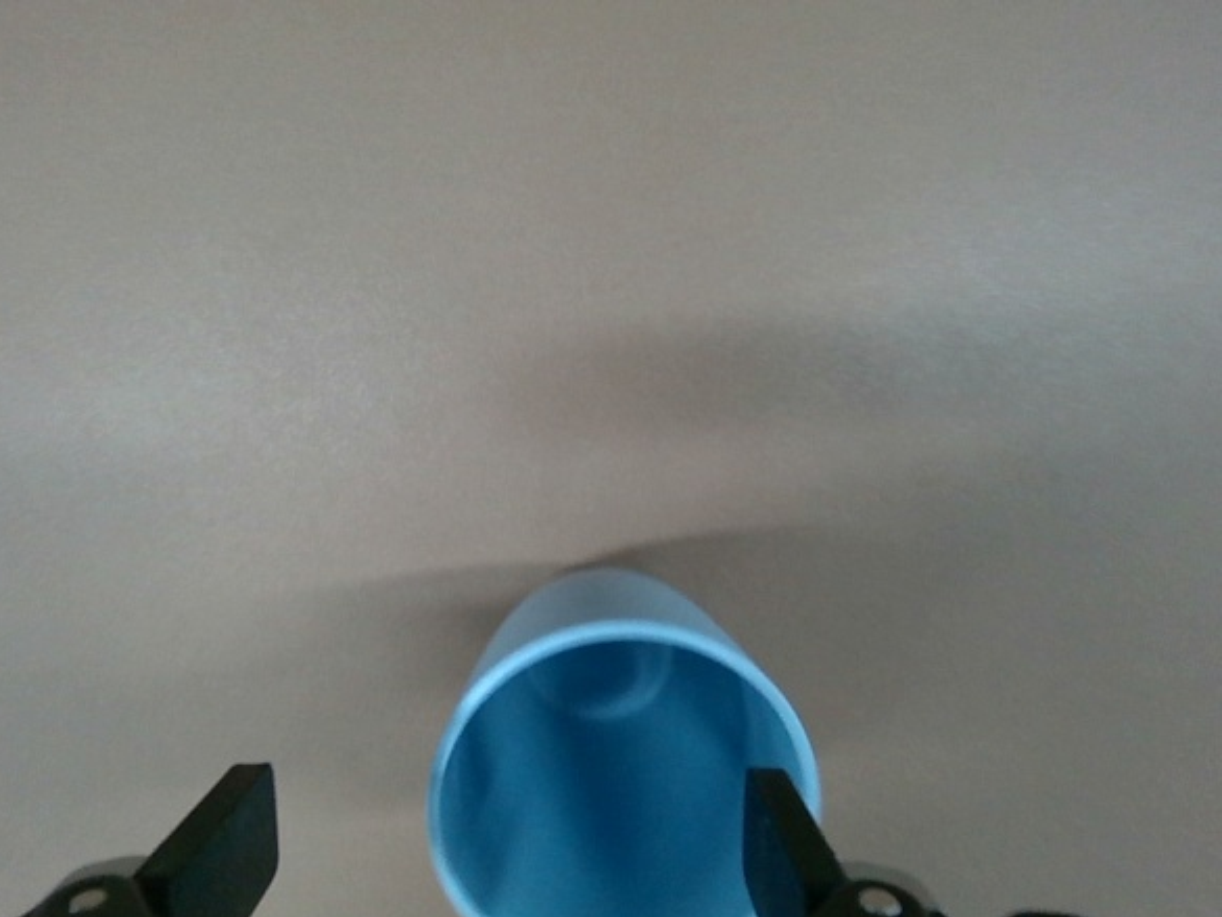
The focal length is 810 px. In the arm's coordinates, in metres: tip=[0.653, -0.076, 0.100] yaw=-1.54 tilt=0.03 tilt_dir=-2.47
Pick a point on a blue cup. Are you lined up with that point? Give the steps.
Blue cup: at (611, 721)
Going straight down, the gripper lands at: (521, 682)
Offset right in the image ≈ 0.028 m
Offset up in the image ≈ -0.016 m
Image right, in the arm's axes = (cos(yaw), sin(yaw)) = (cos(-1.54), sin(-1.54)) = (0.031, -1.000)
Image up, in the arm's axes = (-sin(yaw), cos(yaw)) = (1.000, 0.031)
Move = offset right × image right + offset up × image up = 0.028 × (0.031, -1.000) + (-0.016) × (1.000, 0.031) = (-0.015, -0.028) m
Target = tip + move = (0.653, -0.076) + (-0.015, -0.028) = (0.638, -0.104) m
Length of the move = √((-0.015)² + (-0.028)²) = 0.032 m
Lined up (within 0.02 m)? 0.032 ≥ 0.02, so no
